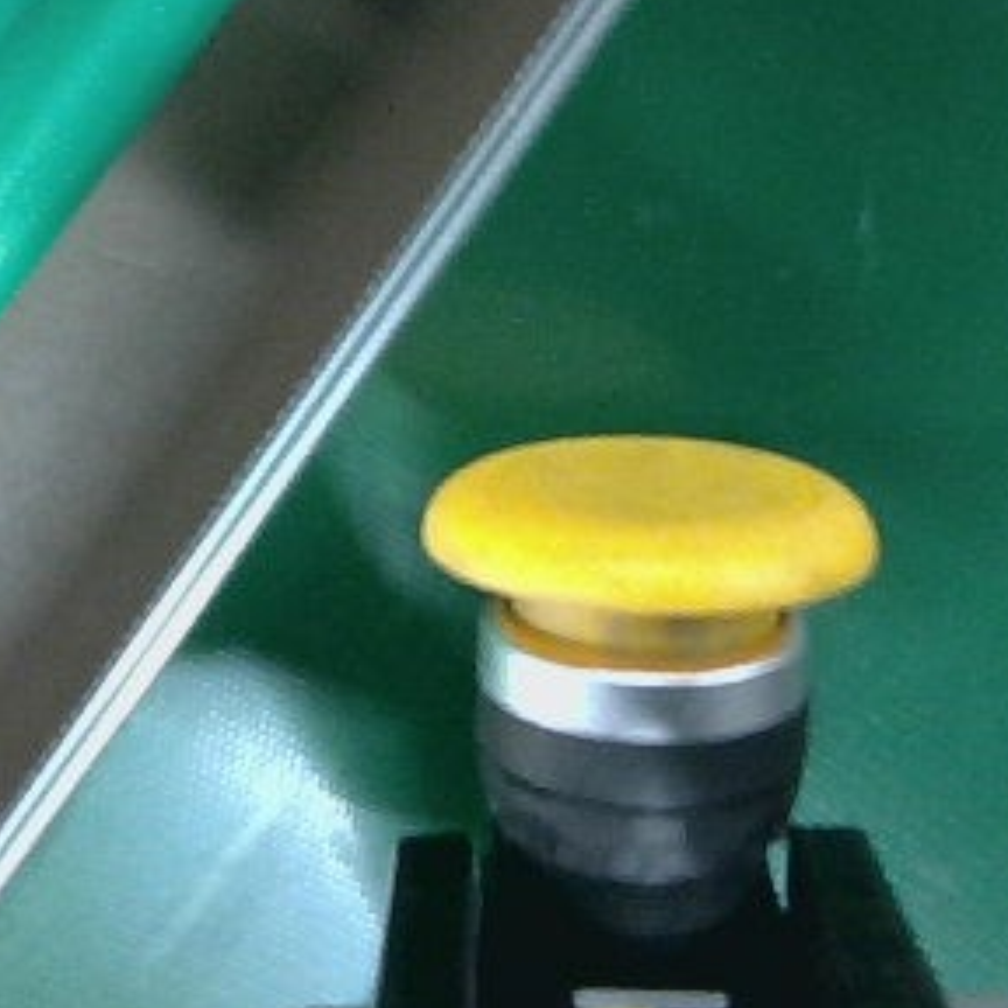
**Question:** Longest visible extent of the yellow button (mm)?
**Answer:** 40

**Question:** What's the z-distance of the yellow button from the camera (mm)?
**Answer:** 139

